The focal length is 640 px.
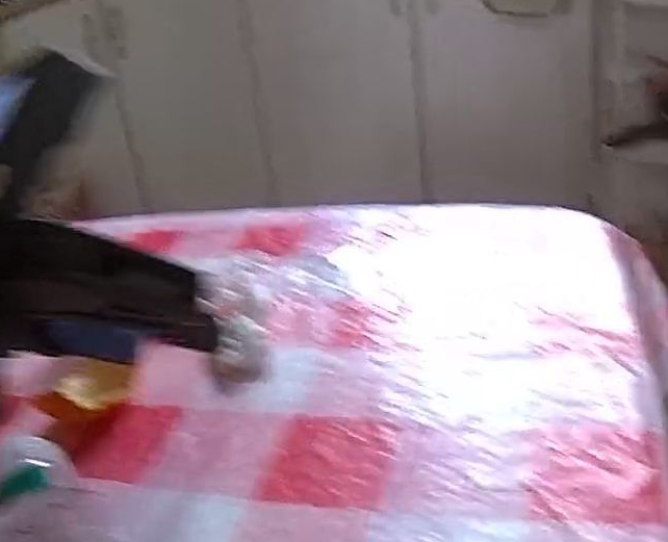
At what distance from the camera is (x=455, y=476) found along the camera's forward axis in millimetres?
245

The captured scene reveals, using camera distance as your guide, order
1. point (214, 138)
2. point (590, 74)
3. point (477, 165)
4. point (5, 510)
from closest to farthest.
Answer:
1. point (5, 510)
2. point (590, 74)
3. point (477, 165)
4. point (214, 138)

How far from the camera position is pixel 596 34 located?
3.776ft

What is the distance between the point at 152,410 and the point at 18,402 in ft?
0.322

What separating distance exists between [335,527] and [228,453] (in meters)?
0.072

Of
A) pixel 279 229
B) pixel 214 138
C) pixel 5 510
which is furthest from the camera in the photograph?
pixel 214 138

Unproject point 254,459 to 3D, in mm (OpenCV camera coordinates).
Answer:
(-36, 83, 274)

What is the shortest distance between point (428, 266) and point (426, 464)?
0.188 meters

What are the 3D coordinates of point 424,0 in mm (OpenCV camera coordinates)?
(178, -573, 1246)

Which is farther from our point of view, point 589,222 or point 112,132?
point 112,132

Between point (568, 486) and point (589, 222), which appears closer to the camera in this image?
point (568, 486)

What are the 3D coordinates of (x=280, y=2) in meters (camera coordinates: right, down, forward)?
(-0.117, -0.606, 1.339)

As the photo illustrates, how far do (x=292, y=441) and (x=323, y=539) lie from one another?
63mm

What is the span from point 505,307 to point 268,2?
119.2 cm

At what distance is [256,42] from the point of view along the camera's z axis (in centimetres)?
139.8

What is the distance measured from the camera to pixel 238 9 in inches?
54.02

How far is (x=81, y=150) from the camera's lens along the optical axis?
5.410 ft

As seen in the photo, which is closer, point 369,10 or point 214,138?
point 369,10

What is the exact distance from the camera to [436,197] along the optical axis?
1.432m

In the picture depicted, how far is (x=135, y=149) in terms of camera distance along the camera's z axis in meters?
1.604

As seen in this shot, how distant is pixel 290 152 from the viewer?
1.497 metres

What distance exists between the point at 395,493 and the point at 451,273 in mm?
197

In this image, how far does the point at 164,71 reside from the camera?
1487 mm
